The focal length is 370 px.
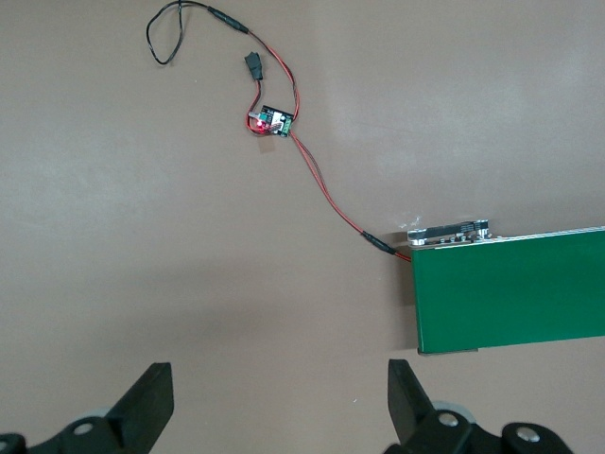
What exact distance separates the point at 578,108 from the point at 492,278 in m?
0.29

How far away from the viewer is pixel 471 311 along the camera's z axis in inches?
19.95

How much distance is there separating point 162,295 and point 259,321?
162 mm

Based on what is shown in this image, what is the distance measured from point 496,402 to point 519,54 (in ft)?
1.78

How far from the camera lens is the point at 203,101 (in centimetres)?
55.5

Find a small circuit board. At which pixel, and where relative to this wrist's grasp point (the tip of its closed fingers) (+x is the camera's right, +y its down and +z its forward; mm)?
[271, 120], offset (-40, -228, 384)

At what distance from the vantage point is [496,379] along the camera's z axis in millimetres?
587

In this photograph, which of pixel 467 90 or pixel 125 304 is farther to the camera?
pixel 125 304

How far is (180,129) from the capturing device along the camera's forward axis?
0.56 meters

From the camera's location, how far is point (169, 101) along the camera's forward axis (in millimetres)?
556

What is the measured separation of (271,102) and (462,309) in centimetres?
40.9

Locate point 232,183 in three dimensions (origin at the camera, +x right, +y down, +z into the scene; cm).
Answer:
(-11.4, -7.5, 56.7)

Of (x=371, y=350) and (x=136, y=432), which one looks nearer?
(x=136, y=432)

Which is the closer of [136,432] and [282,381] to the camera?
[136,432]

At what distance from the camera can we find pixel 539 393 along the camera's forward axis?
0.59m

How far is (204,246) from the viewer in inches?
22.74

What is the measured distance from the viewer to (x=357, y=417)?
600mm

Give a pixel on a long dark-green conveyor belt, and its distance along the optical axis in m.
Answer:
(510, 292), 0.503 m

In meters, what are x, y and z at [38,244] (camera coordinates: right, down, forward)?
(-0.430, 0.021, 0.583)
